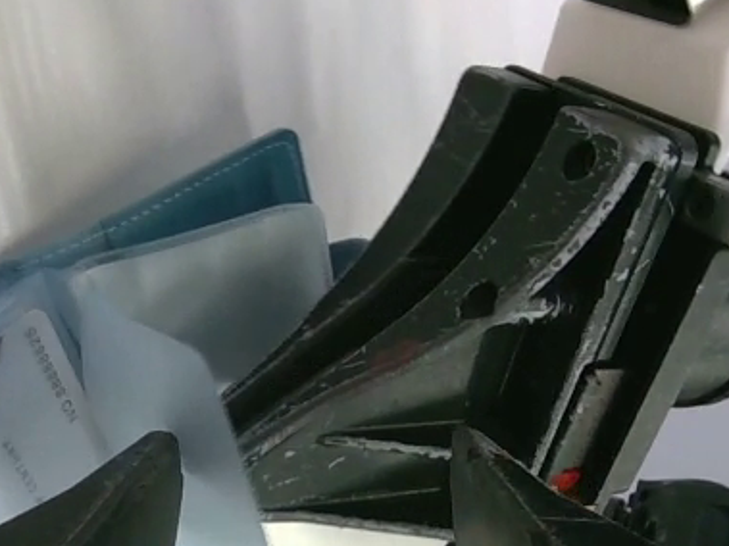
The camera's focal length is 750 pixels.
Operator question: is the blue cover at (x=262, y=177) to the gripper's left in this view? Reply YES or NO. YES
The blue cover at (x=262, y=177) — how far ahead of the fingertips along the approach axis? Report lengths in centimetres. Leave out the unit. 8.7
